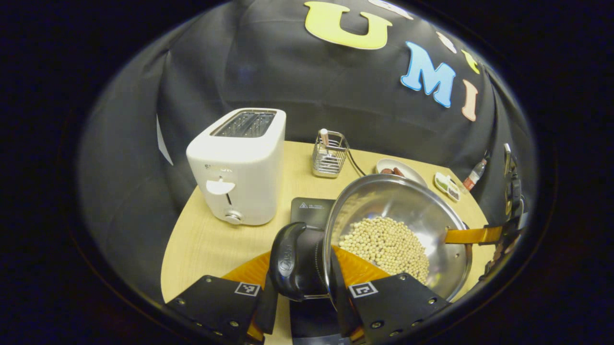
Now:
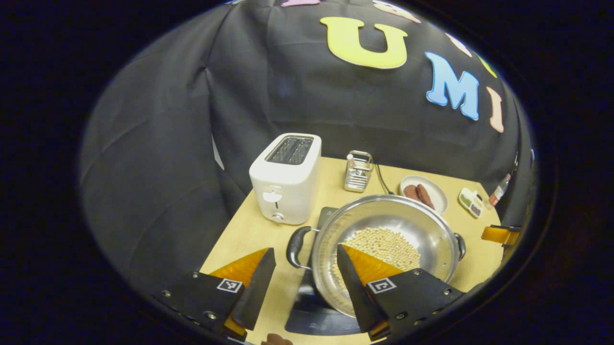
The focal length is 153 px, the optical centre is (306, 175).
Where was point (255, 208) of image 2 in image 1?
[203, 206]
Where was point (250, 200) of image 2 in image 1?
[196, 195]
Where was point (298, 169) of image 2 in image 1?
[258, 141]
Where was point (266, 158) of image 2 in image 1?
[213, 133]
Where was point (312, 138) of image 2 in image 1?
[275, 112]
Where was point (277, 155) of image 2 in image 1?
[227, 130]
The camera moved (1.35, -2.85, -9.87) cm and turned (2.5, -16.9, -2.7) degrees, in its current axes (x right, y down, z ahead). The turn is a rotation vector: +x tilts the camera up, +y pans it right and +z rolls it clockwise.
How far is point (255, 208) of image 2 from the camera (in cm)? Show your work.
Same point in image 1: (203, 206)
Lens distortion: too large to triangulate
Estimated depth ≈ 41.4 cm
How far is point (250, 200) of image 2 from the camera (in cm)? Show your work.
Same point in image 1: (196, 195)
Lens distortion: too large to triangulate
Estimated depth ≈ 44.0 cm
